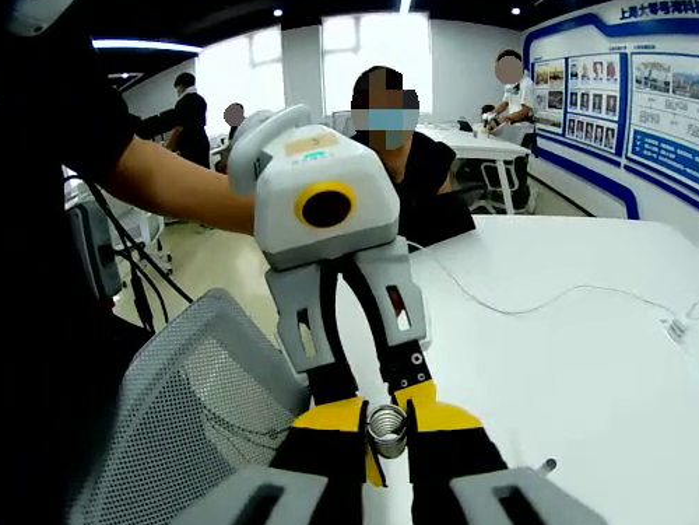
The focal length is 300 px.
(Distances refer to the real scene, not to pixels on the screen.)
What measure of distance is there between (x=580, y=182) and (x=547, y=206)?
1.735 ft

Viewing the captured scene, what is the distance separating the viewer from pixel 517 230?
637mm

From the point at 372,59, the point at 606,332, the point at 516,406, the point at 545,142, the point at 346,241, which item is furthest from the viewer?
the point at 372,59

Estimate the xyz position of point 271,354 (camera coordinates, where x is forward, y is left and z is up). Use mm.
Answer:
(310, 88, -101)

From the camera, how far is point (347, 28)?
3439mm

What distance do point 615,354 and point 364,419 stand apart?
1.374ft

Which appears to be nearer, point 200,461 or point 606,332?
point 200,461

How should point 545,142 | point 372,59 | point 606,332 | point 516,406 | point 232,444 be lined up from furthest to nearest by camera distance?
point 372,59 > point 545,142 > point 606,332 > point 516,406 > point 232,444

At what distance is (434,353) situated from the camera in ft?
1.171

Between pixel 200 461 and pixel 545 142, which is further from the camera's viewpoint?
pixel 545 142

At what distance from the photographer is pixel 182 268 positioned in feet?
7.745

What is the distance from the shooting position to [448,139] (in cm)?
220.6

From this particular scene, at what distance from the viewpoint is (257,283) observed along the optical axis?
2031mm

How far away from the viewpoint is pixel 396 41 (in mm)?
3457

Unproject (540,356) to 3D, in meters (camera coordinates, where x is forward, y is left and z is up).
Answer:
(0.315, -0.247, -0.126)

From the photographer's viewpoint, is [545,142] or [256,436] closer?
[256,436]

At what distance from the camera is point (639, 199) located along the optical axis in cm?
158.0

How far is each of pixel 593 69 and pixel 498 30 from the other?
2086mm

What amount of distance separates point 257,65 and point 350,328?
489.3 cm

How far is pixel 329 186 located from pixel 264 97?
4.892m

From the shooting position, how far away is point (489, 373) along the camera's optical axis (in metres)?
0.313

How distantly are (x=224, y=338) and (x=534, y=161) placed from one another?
4.605 metres

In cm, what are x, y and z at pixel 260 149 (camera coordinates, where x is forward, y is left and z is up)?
(13.7, 4.6, 5.6)
